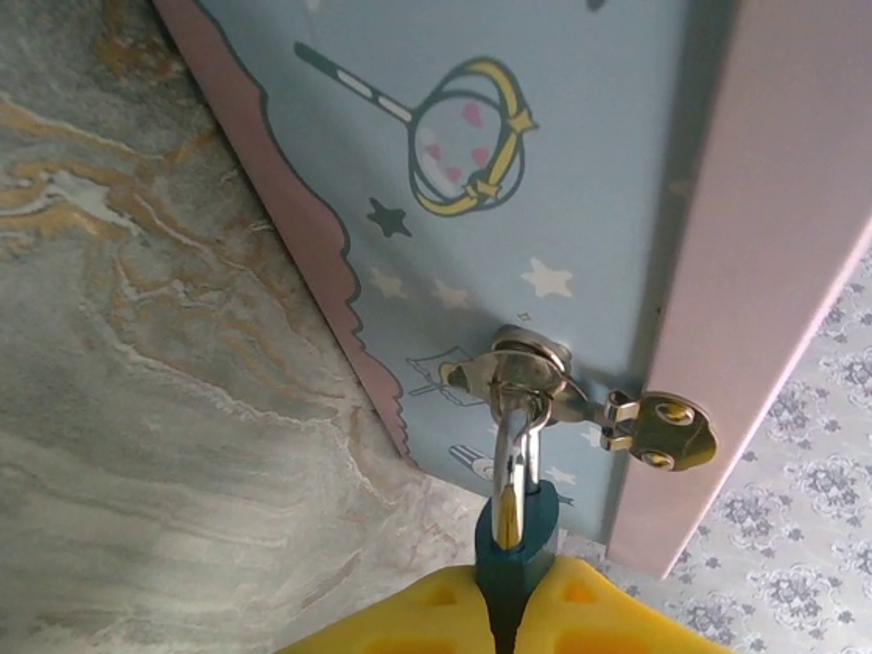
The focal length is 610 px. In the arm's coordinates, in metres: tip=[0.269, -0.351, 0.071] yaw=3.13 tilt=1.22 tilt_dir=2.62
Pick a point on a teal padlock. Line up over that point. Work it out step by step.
Teal padlock: at (522, 552)
Where the gripper would land: (216, 479)
Offset right in the picture ≈ 0.003 m
Offset up in the picture ≈ 0.016 m (measured parallel to the ground, though from here the point appears below the landing spot)
Picture right, in the arm's axes = (cos(yaw), sin(yaw)) = (cos(3.13), sin(3.13)) = (-1.000, 0.012)
Picture up, in the arm's axes = (-sin(yaw), cos(yaw)) = (-0.012, -1.000)
Move = offset right × picture right + offset up × picture up = 0.003 × (-1.000, 0.012) + 0.016 × (-0.012, -1.000) = (-0.003, -0.016) m
New position = tip + move = (0.269, -0.351) + (-0.003, -0.016) = (0.266, -0.367) m
Length of the move = √((-0.003)² + (-0.016)²) = 0.016 m
Lined up before moving (within 0.02 m)? 0.016 < 0.02, so yes
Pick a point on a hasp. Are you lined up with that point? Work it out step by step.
Hasp: at (525, 371)
Where the gripper would land: (216, 479)
Offset right in the picture ≈ 0.024 m
Offset up in the picture ≈ 0.025 m
Picture right, in the arm's axes = (cos(yaw), sin(yaw)) = (cos(3.13), sin(3.13)) = (-1.000, 0.012)
Picture up, in the arm's axes = (-sin(yaw), cos(yaw)) = (-0.012, -1.000)
Move = offset right × picture right + offset up × picture up = 0.024 × (-1.000, 0.012) + 0.025 × (-0.012, -1.000) = (-0.024, -0.025) m
New position = tip + move = (0.269, -0.351) + (-0.024, -0.025) = (0.245, -0.376) m
Length of the move = √((-0.024)² + (-0.025)²) = 0.035 m
Lined up (within 0.02 m)? 0.035 ≥ 0.02, so no
